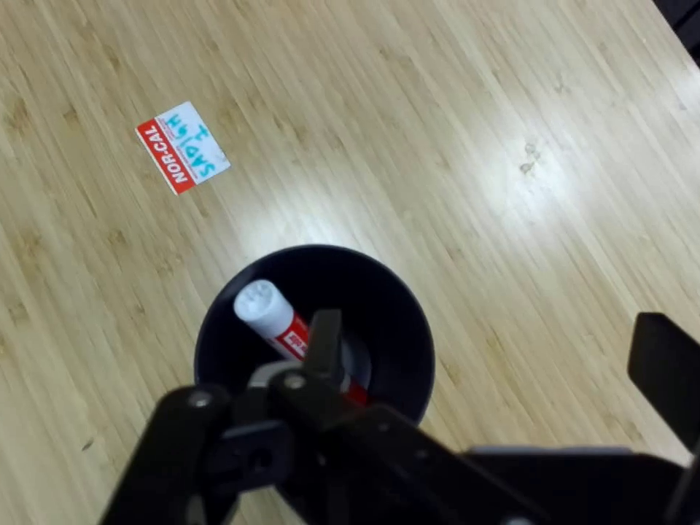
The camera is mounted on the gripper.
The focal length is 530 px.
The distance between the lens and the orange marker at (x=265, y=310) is 0.21 meters.
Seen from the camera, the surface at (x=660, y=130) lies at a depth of 0.35 meters.
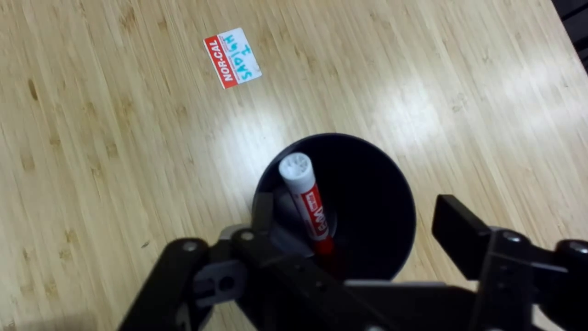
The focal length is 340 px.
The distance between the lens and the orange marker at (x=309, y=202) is 0.21 meters.
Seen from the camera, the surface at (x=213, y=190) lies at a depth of 0.28 meters.
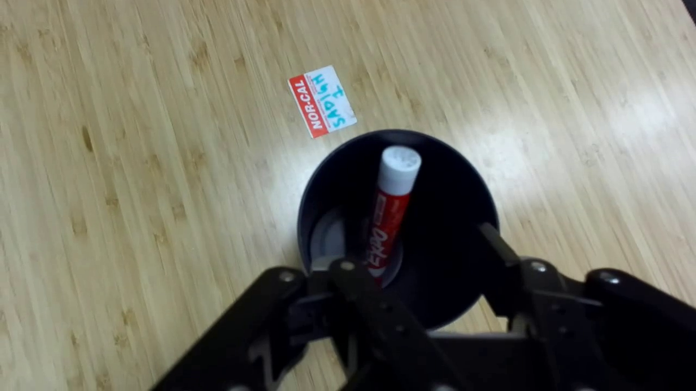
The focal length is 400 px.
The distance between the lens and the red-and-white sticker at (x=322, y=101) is 0.30 meters.
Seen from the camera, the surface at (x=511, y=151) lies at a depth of 0.31 meters.
